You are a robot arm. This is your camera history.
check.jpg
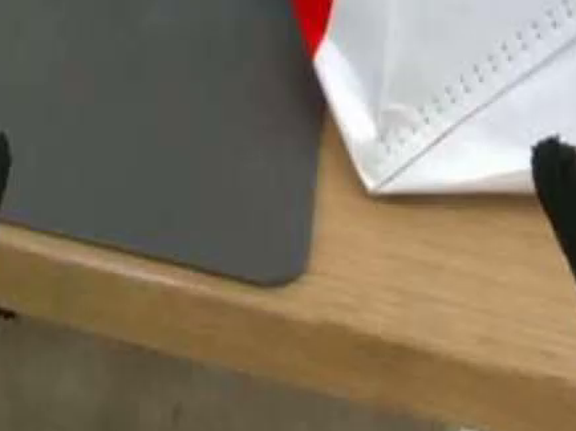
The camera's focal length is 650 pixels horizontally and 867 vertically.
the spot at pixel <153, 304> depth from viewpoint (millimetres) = 209
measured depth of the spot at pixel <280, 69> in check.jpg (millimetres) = 295
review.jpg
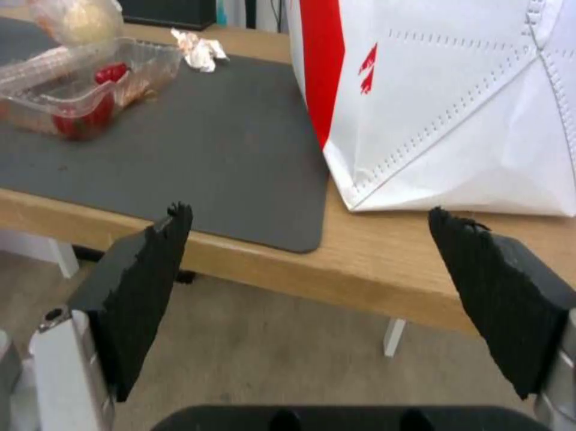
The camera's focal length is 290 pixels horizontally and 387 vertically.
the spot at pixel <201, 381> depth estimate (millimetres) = 916
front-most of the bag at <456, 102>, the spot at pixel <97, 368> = spot at pixel <97, 368>
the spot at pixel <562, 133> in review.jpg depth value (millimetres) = 202
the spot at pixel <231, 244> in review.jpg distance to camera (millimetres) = 202
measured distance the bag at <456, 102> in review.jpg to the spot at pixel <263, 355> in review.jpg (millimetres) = 928
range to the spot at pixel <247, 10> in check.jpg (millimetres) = 328
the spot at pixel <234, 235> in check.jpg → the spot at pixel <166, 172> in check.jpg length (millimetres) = 36
